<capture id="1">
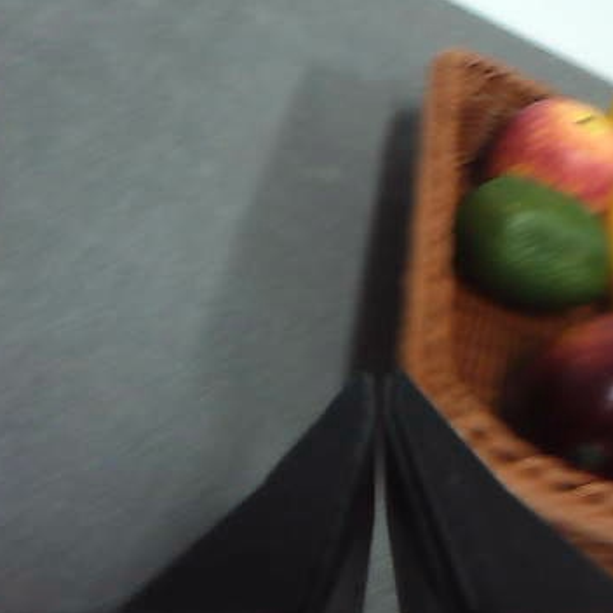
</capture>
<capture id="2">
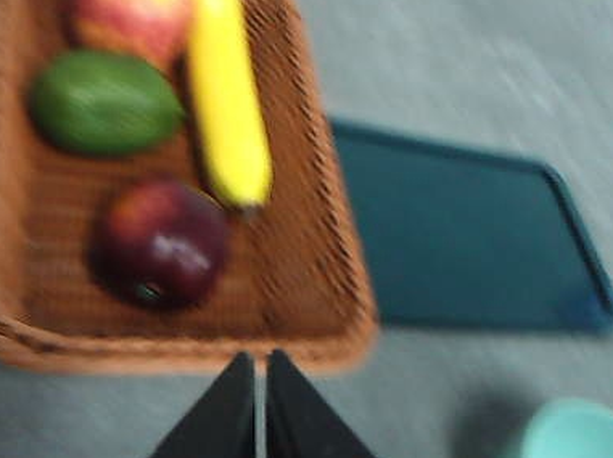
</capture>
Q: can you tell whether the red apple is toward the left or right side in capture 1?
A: Right.
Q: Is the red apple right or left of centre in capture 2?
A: Left.
